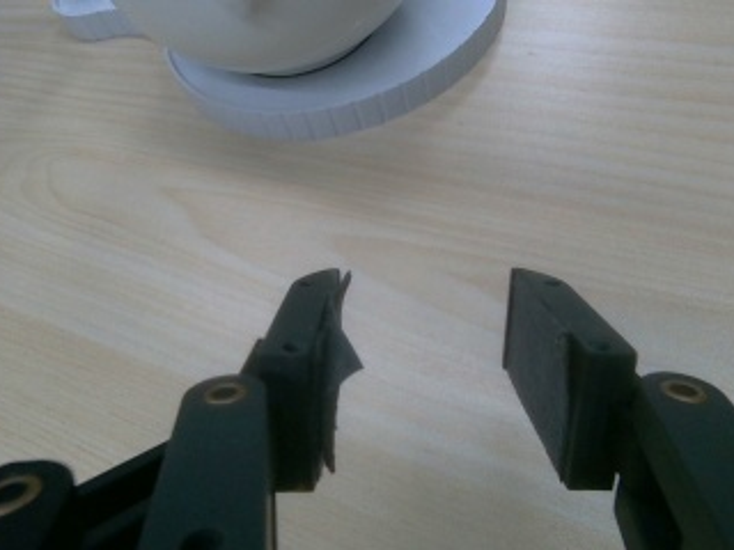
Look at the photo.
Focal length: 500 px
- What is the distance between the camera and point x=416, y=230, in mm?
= 181
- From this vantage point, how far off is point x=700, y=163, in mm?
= 169
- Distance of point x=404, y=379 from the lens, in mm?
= 156
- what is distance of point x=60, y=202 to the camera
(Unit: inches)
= 9.0
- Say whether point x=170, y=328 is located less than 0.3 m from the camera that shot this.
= Yep.
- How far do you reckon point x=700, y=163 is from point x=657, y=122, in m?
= 0.023
